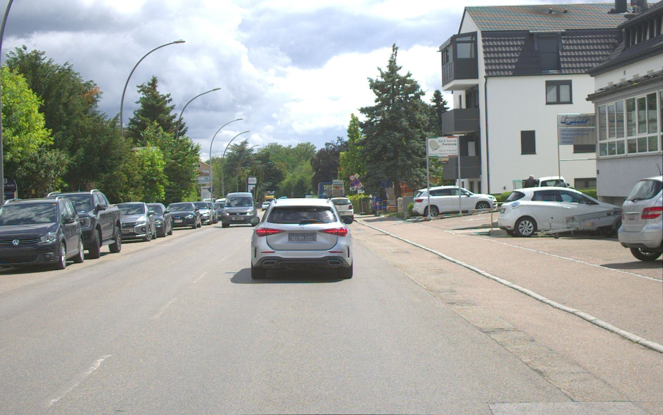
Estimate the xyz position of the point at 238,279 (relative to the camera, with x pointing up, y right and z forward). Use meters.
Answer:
(-1.35, -1.63, 21.20)

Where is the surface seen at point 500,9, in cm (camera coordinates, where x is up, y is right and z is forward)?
(1177, 1049, 7258)

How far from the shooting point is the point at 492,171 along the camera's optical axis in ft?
229

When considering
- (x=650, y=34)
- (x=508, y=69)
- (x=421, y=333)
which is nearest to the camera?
(x=421, y=333)

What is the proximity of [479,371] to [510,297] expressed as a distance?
24.6ft

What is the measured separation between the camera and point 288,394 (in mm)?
8967

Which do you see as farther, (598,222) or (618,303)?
(598,222)

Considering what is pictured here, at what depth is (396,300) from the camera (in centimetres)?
1672

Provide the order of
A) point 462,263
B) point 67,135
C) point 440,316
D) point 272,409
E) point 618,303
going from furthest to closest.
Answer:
1. point 67,135
2. point 462,263
3. point 618,303
4. point 440,316
5. point 272,409

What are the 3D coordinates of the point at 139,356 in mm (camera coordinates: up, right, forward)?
(-1406, -1759, 10958)

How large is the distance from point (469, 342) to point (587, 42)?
192ft

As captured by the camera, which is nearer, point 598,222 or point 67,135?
point 598,222

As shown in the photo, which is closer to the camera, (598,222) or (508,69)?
(598,222)

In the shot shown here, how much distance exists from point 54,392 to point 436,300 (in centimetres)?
834

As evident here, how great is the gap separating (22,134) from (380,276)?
74.4ft

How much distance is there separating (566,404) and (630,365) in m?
2.25

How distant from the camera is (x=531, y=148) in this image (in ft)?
221

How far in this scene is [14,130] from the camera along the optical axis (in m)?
40.8

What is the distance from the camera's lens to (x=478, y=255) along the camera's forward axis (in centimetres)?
2756

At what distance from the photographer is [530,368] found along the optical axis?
1018 cm

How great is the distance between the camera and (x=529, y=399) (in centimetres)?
872

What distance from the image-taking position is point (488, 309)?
15.3 m

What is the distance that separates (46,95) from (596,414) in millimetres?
37025
